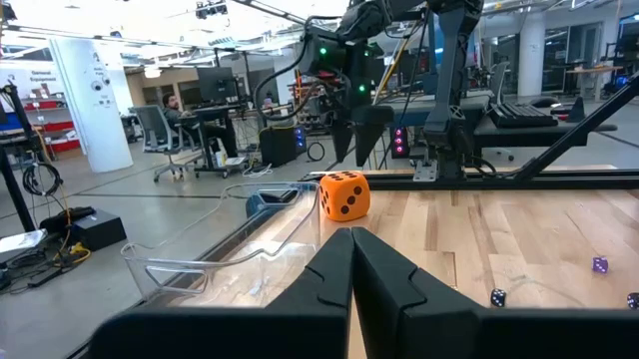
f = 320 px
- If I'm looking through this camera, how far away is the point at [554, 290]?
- Approximately 0.36 m
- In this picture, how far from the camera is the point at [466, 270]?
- Approximately 0.42 m
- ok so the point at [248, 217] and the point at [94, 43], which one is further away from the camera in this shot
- The point at [94, 43]
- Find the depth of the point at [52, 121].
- Approximately 4.89 m
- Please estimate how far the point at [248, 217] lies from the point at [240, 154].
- Approximately 4.47 m
